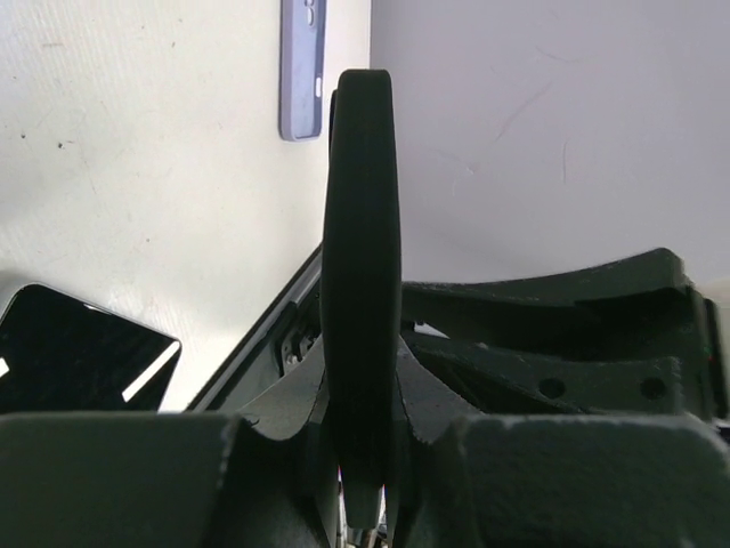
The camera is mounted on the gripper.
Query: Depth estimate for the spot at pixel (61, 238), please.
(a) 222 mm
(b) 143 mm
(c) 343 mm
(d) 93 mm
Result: a
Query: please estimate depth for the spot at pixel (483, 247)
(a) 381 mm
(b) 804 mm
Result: b
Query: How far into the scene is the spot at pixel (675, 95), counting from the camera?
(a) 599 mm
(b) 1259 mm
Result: a
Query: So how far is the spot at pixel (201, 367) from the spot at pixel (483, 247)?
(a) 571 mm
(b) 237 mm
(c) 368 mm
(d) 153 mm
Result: a
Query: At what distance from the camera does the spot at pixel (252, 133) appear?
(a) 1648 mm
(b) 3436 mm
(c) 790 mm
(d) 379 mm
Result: d
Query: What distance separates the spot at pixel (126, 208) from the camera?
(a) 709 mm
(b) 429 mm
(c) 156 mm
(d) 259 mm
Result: d
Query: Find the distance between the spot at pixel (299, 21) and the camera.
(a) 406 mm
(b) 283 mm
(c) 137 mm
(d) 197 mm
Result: a
